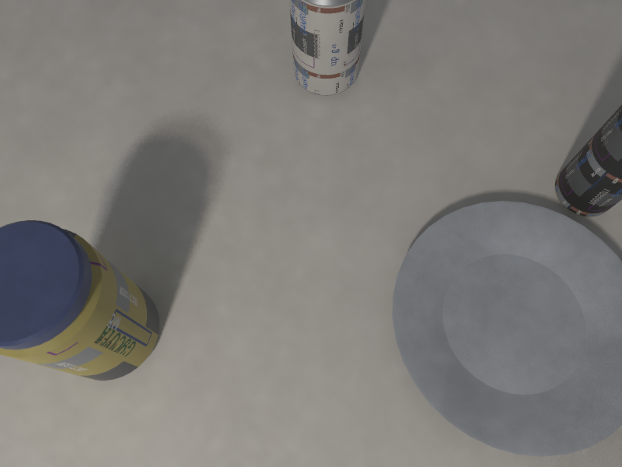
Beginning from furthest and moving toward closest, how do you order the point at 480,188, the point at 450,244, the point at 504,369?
the point at 480,188 > the point at 450,244 > the point at 504,369

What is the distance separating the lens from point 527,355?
0.412 metres

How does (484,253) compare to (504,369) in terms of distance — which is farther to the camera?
(484,253)

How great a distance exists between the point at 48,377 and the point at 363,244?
11.19 inches

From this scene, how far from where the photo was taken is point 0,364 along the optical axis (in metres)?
0.417

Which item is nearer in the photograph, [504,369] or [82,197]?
[504,369]

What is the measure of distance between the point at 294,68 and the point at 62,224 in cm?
26.6

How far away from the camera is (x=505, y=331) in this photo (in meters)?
0.419

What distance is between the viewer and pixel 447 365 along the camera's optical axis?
0.405 m

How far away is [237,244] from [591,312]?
12.03 inches

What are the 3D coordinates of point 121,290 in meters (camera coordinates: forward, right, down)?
(0.342, -0.127, 0.038)

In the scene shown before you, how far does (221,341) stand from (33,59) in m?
0.368

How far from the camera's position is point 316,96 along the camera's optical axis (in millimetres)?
515

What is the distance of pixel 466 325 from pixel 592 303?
107mm

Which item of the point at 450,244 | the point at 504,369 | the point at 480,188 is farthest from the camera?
the point at 480,188

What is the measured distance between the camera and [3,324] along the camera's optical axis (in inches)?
10.99

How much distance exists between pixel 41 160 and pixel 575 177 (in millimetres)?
488

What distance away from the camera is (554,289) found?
433 millimetres

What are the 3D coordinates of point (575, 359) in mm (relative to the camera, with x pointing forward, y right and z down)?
(410, 214, 102)

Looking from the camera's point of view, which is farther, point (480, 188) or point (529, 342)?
point (480, 188)

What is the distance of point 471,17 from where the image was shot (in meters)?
0.552

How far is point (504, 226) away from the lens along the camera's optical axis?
44.6 cm

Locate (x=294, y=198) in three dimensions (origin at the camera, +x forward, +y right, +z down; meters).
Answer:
(0.472, -0.016, -0.032)
